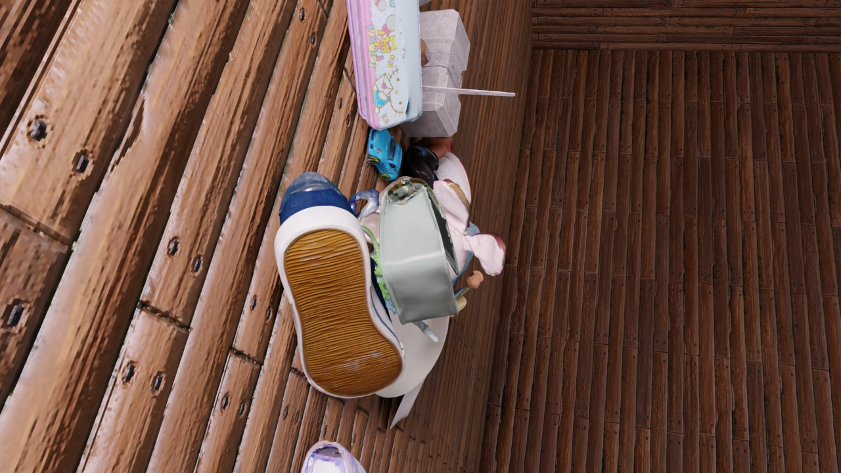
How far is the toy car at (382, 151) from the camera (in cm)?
79.6
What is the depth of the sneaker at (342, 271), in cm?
61.4
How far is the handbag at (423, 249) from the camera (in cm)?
60.2
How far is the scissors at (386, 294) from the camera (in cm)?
69.0
